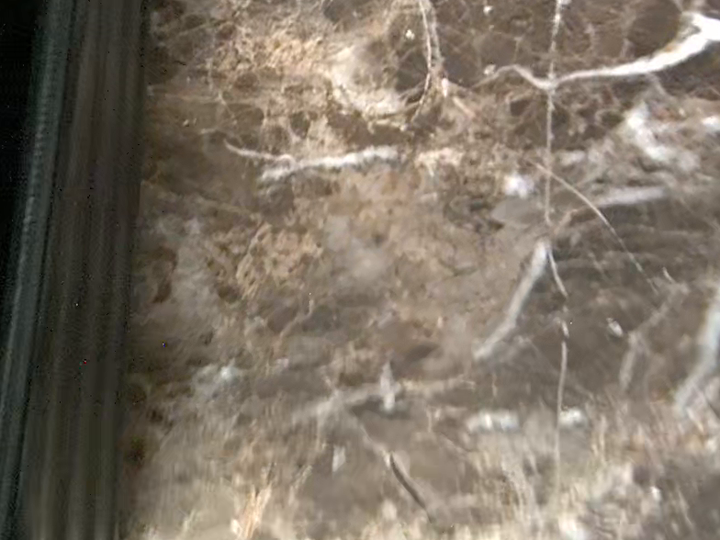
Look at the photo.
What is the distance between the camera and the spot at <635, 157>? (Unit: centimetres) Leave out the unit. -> 23.0
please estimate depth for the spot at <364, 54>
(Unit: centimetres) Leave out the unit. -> 23.0
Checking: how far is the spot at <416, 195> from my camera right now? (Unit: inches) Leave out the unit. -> 8.7
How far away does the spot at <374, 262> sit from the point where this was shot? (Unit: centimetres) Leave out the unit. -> 21.5
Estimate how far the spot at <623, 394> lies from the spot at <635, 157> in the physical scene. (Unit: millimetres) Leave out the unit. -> 71
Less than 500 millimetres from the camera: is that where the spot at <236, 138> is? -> Yes
